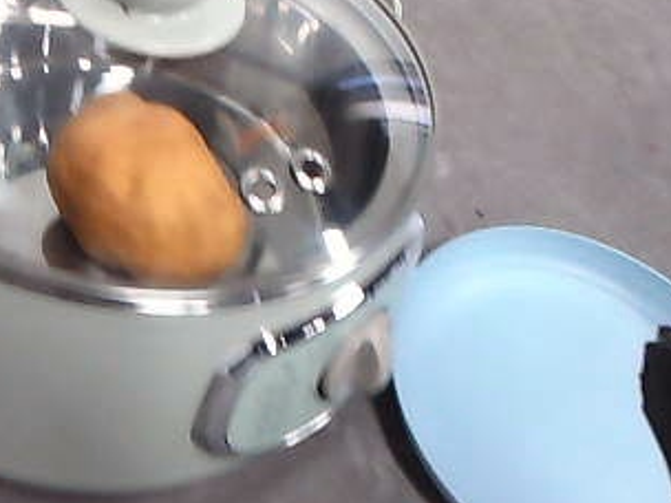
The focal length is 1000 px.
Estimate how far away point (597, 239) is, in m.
0.59
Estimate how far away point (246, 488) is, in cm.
42.5
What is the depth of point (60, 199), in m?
0.41
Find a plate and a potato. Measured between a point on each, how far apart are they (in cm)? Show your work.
Plate: at (524, 325), depth ≈ 51.9 cm
Potato: at (142, 193), depth ≈ 38.2 cm
Difference across the image ≈ 18.9 cm
Depth difference = 51.9 − 38.2 = 13.7 cm
Distance = √(difference across the image² + depth difference²) = √(18.9² + 13.7²) = 23.3 cm
